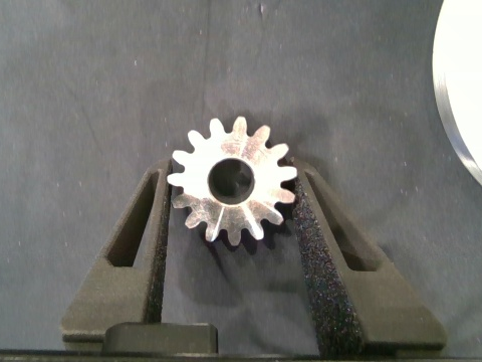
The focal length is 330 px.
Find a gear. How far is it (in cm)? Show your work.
Position in the image: (232, 177)
Endpoints: (224, 229), (242, 117)
Span in pixels = √((242 − 224)² + (229 − 117)²) = 113 px
True span ≈ 3.9 cm
Depth = focal length × true span / span in pixels = 330 × 3.9 / 113 = 11.4 cm
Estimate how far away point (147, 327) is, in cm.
6.2
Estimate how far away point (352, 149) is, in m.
0.13
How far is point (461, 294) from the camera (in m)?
0.13
